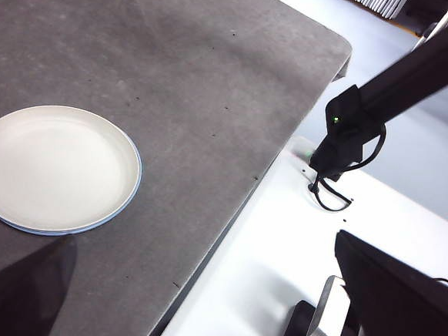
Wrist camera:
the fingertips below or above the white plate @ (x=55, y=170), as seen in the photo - below
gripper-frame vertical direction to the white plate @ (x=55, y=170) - down
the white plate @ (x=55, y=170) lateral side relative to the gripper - left
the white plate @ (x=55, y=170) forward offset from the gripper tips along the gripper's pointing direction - 34.2 cm
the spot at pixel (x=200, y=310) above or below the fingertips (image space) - below
